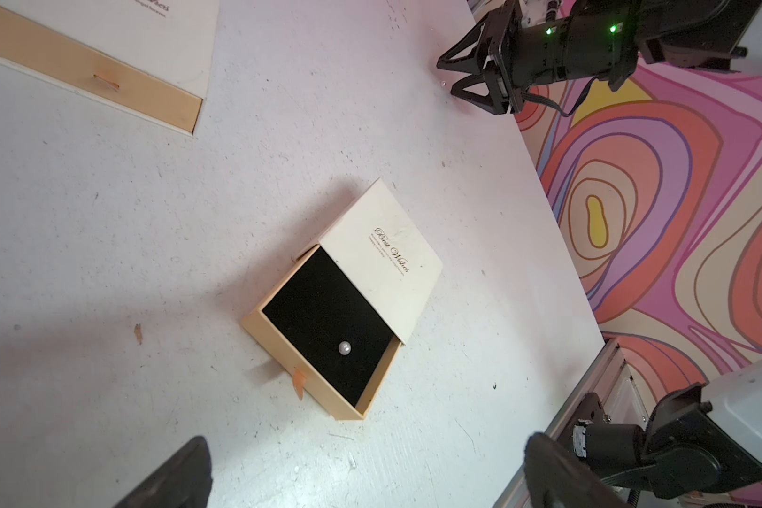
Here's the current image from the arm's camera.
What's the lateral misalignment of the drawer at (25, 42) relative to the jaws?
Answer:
6.4 inches left, roughly.
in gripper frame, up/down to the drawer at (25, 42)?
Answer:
Jog 4.5 inches up.
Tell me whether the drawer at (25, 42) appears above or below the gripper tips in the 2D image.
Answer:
In the 2D image, the drawer at (25, 42) is above the gripper tips.
